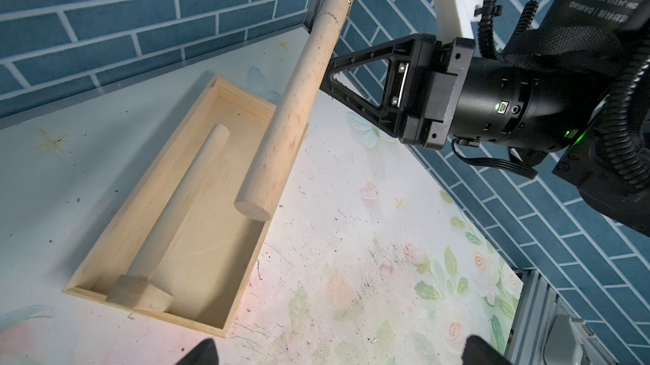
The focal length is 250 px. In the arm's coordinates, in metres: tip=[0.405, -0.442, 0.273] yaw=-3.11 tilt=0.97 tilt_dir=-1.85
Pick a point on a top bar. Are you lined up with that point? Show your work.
Top bar: at (292, 94)
Where the gripper would land if lowered vertically: (253, 329)
Gap right in the image ≈ -0.025 m (as if seen from straight overhead; perspective puts the point's pixel right of the landing spot)
Gap up in the image ≈ 0.116 m
Image right, in the arm's axes = (cos(yaw), sin(yaw)) = (cos(-3.11), sin(-3.11)) = (-1.000, -0.032)
Image up, in the arm's axes = (-sin(yaw), cos(yaw)) = (0.032, -1.000)
Move = gap right · image right + gap up · image up = -0.025 · (-1.000, -0.032) + 0.116 · (0.032, -1.000) = (0.029, -0.115) m
Target = tip + move = (0.405, -0.442) + (0.029, -0.115) = (0.434, -0.557) m
Distance to move = √(0.029² + (-0.115)²) = 0.119 m
Lined up (within 0.02 m)? 0.119 ≥ 0.02, so no
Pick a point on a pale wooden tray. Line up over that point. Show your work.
Pale wooden tray: at (153, 198)
Where the gripper would land if lowered vertically: (253, 329)
Gap right in the image ≈ -0.138 m
Gap up in the image ≈ 0.135 m
Image right, in the arm's axes = (cos(yaw), sin(yaw)) = (cos(-3.11), sin(-3.11)) = (-1.000, -0.032)
Image up, in the arm's axes = (-sin(yaw), cos(yaw)) = (0.032, -1.000)
Move = gap right · image right + gap up · image up = -0.138 · (-1.000, -0.032) + 0.135 · (0.032, -1.000) = (0.142, -0.131) m
Target = tip + move = (0.405, -0.442) + (0.142, -0.131) = (0.547, -0.573) m
Distance to move = √(0.142² + (-0.131)²) = 0.193 m
Lined up already (within 0.02 m)? 0.193 ≥ 0.02, so no
